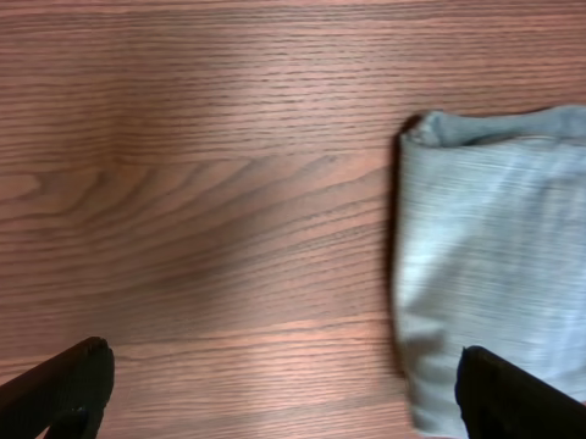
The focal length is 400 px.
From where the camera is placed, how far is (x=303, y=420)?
310mm

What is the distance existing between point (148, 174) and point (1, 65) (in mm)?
100

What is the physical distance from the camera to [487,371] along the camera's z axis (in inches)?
3.26

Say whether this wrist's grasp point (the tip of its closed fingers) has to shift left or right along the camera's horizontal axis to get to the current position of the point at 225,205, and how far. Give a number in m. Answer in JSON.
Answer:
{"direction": "left", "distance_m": 0.043}

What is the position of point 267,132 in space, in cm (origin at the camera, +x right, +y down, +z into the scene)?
(-1.6, -5.6, 25.4)

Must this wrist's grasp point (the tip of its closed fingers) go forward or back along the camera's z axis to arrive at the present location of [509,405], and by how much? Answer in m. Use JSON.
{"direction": "back", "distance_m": 0.021}

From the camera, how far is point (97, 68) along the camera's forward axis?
0.758 ft

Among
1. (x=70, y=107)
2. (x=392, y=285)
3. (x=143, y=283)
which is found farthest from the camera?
(x=392, y=285)

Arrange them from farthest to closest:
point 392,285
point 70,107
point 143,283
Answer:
1. point 392,285
2. point 143,283
3. point 70,107

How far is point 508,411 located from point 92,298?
10.15 inches

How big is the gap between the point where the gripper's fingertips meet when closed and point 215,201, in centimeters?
17.8

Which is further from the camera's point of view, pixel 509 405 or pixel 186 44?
pixel 186 44

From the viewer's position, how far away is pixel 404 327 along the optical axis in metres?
0.303

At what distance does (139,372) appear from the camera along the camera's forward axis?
0.281m

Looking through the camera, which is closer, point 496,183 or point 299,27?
point 299,27

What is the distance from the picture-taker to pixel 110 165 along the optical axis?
0.245 m

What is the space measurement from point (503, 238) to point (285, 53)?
0.207 meters

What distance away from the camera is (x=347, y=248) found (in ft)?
0.922

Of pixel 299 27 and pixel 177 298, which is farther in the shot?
pixel 177 298

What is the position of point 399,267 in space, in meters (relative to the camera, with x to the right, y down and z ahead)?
(0.078, 0.035, 0.289)

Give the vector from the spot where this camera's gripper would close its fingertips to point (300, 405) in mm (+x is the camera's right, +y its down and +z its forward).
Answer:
(8, 111, 212)

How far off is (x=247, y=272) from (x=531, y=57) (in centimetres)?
24.2

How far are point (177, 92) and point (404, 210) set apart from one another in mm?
170

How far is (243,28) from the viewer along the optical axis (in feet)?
0.780

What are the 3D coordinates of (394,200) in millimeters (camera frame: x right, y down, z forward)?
(71, -13, 278)

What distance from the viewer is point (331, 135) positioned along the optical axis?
0.261 m

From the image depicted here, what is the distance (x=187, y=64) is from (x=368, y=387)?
26.8 cm
